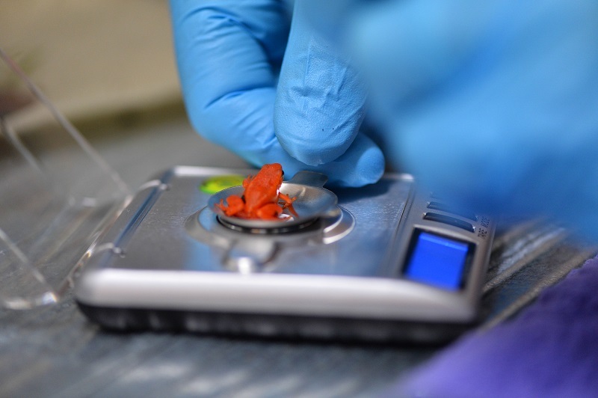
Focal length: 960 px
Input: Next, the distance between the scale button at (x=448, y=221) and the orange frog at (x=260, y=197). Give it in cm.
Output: 4.5 cm.
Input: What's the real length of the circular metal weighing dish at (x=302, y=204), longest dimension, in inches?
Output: 1.1 in.
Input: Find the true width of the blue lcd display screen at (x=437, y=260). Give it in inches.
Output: 0.5 in.
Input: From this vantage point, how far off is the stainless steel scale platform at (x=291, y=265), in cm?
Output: 19.9 cm.
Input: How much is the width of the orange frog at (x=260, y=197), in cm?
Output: 1.5 cm.
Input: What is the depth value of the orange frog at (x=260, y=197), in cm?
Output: 21.8 cm.
